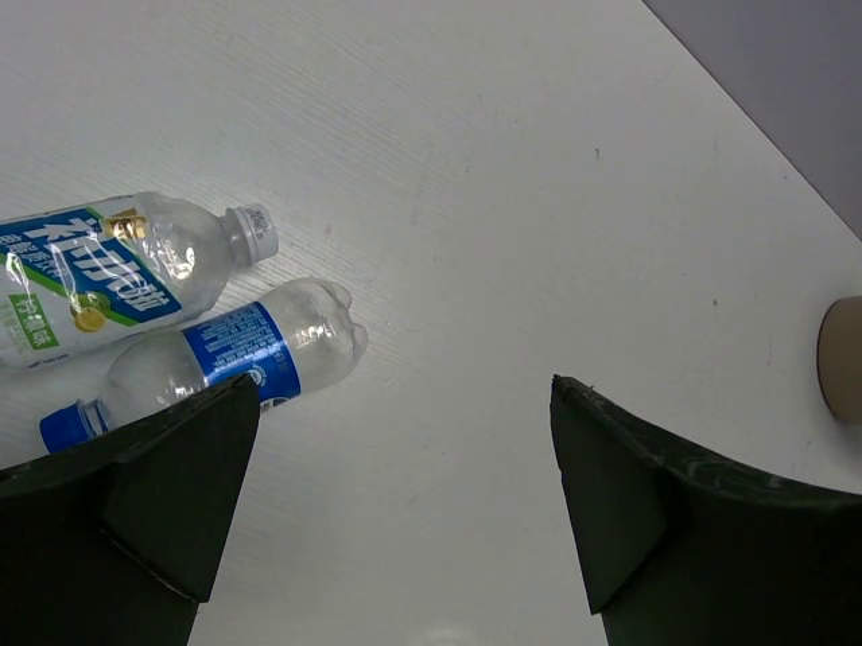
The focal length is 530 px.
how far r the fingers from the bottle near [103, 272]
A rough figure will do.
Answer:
Roughly 0.15 meters.
